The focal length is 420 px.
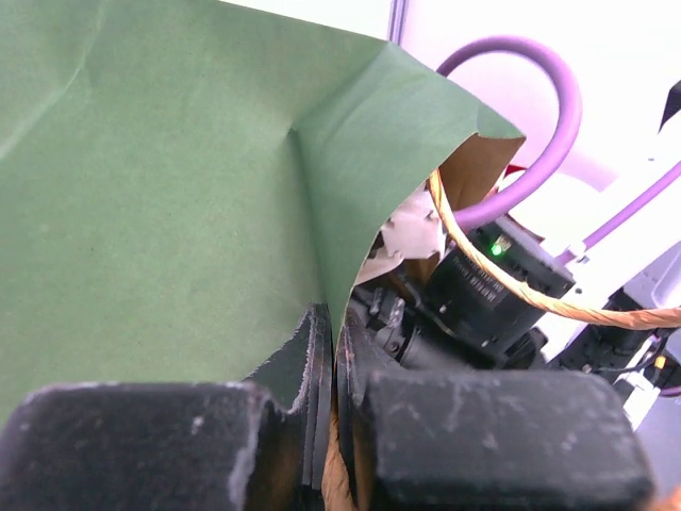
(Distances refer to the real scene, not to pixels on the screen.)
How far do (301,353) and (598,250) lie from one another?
0.776 ft

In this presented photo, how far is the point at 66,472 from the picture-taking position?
2.9 cm

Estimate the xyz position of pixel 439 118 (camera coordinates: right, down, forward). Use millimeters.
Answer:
(32, -46, 138)

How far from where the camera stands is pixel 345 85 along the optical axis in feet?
0.588

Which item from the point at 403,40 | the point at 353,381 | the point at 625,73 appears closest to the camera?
the point at 353,381

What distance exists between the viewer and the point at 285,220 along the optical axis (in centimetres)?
18.0

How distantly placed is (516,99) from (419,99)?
0.845 m

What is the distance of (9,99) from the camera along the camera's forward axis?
0.189 m

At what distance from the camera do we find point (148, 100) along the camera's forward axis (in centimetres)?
19.9

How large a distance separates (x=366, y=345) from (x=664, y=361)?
69.7 centimetres

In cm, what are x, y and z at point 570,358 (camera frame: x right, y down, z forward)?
(32.3, 14.2, 58.5)

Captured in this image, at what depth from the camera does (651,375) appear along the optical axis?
58.8cm

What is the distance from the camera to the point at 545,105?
831 millimetres

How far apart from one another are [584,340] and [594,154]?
0.403 m

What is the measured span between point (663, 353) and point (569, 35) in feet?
1.842

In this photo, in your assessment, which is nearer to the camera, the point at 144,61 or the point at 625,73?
the point at 144,61

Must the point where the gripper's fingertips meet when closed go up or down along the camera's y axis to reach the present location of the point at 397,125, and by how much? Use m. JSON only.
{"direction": "up", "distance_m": 0.063}

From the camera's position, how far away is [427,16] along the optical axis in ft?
3.097

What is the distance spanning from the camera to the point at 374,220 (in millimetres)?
122

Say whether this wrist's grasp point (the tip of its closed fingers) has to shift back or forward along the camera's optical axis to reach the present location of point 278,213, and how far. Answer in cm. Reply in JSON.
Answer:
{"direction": "forward", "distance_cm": 3.3}

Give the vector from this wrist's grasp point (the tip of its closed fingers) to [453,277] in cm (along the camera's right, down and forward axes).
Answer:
(5.7, -0.9, 5.1)

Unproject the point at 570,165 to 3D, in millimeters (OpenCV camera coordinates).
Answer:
(469, -189, 849)

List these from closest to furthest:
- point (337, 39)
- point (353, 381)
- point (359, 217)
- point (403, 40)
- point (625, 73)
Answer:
point (353, 381) < point (359, 217) < point (337, 39) < point (625, 73) < point (403, 40)

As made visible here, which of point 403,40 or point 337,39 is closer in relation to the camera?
point 337,39

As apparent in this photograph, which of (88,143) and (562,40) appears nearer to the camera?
(88,143)

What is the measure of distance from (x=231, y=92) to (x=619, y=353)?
63.4 cm

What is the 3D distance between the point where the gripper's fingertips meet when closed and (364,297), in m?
0.063
